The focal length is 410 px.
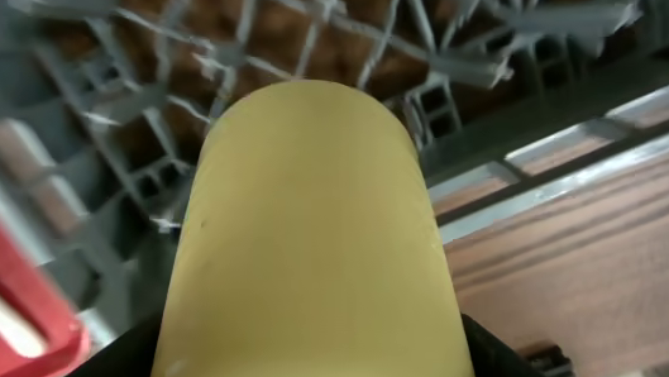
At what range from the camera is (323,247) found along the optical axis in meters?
0.073

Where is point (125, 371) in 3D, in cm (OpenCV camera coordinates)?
(-3.5, 3.1, 6.7)

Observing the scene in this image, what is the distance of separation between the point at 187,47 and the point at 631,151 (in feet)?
0.755

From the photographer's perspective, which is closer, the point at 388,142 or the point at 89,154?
the point at 388,142

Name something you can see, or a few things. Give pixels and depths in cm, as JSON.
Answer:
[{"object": "yellow cup", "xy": [311, 247], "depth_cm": 7.3}]

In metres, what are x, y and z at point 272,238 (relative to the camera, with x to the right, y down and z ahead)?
(-0.011, 0.009, 0.074)

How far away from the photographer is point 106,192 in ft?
0.779

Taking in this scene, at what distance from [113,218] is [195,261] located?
0.185 metres

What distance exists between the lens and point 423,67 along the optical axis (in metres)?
0.254

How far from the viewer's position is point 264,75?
247mm

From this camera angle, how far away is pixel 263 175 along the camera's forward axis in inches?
3.35

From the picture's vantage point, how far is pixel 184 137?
25.4 cm

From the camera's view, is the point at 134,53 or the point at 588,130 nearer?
the point at 588,130

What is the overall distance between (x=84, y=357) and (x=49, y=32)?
0.231 metres

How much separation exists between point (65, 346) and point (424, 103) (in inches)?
12.60

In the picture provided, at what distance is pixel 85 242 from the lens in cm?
20.2

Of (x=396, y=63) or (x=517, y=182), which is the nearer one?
(x=517, y=182)

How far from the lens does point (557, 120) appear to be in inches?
8.36
